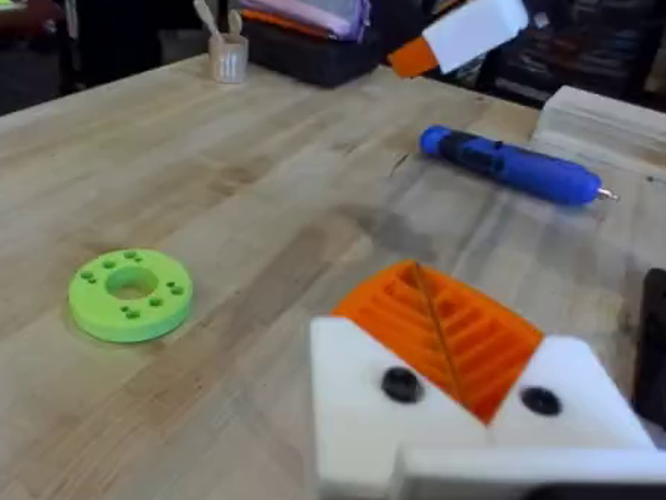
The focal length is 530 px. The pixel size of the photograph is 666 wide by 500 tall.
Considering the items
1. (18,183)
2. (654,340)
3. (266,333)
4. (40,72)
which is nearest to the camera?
(266,333)

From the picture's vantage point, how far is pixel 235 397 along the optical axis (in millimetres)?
340

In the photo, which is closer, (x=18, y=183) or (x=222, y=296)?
(x=222, y=296)

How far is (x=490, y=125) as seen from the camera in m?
0.82

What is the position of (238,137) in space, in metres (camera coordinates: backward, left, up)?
(-0.653, 0.116, 0.138)

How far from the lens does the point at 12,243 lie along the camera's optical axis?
16.63 inches

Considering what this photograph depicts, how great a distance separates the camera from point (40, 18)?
4.364 feet

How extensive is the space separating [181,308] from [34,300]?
0.370ft

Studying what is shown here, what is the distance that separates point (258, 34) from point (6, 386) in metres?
0.66

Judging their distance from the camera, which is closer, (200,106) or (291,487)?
(291,487)

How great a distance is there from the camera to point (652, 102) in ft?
5.30

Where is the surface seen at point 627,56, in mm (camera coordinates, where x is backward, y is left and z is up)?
(-1571, -806, 533)

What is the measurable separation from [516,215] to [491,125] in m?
0.26

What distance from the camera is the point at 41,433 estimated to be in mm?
293

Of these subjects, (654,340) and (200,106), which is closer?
(654,340)

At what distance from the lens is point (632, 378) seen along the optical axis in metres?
0.42

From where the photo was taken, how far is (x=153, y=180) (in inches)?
21.28

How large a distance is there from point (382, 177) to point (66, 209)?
0.34m

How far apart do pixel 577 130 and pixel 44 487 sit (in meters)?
0.76

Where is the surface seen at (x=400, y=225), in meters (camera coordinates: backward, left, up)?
(-0.549, -0.067, 0.024)

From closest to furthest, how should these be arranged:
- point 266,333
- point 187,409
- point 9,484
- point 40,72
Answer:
1. point 9,484
2. point 187,409
3. point 266,333
4. point 40,72

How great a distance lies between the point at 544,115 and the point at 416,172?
25.0 centimetres

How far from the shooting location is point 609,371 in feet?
1.40
